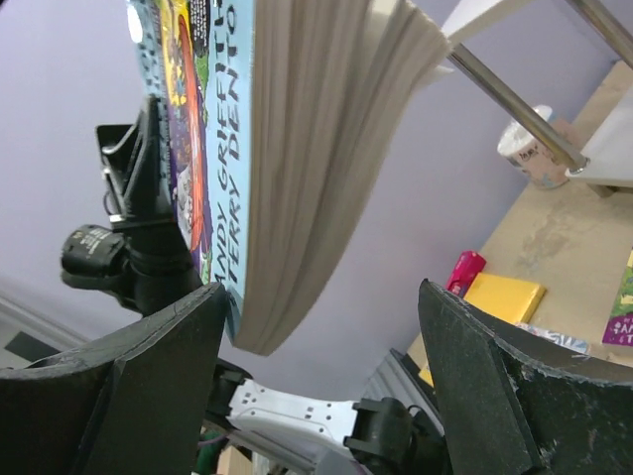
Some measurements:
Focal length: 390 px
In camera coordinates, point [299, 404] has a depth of 21.4 in.
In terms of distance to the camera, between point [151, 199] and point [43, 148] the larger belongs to point [43, 148].
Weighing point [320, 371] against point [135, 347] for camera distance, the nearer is point [135, 347].
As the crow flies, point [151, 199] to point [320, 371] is 24.9 in.
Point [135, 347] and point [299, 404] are 19.9 in apart.
